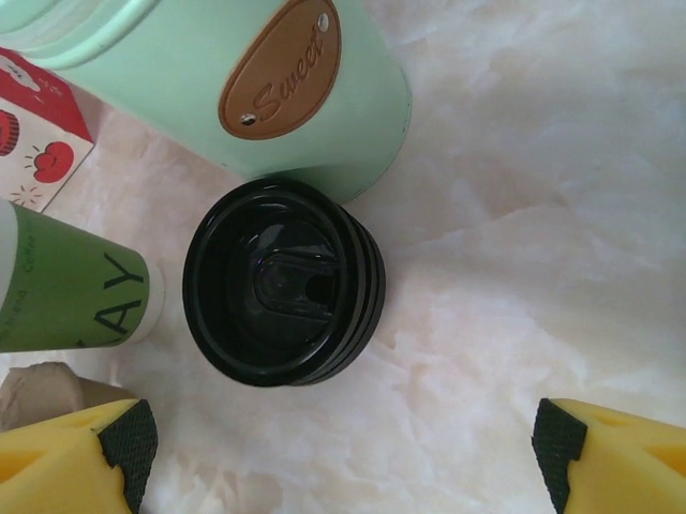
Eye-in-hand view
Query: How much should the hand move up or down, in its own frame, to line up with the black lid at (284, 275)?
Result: 2.0 centimeters down
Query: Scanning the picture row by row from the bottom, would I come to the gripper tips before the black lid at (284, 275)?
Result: Yes
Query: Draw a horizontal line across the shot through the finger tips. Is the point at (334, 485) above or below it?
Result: Below
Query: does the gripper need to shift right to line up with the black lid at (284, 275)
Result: No
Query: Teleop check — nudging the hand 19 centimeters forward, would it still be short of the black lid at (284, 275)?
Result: No
